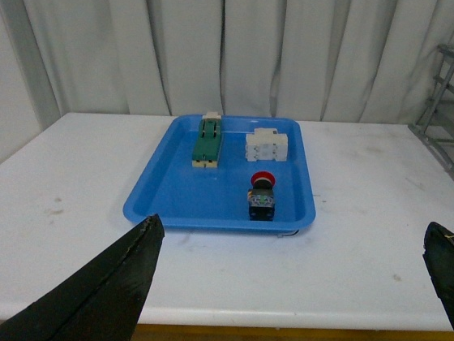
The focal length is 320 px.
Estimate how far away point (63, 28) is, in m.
0.626
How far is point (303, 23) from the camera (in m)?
0.611
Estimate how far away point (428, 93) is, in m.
0.696
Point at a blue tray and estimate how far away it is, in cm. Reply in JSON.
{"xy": [191, 198], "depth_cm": 50.5}
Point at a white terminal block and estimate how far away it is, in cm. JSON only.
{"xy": [265, 144], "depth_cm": 58.1}
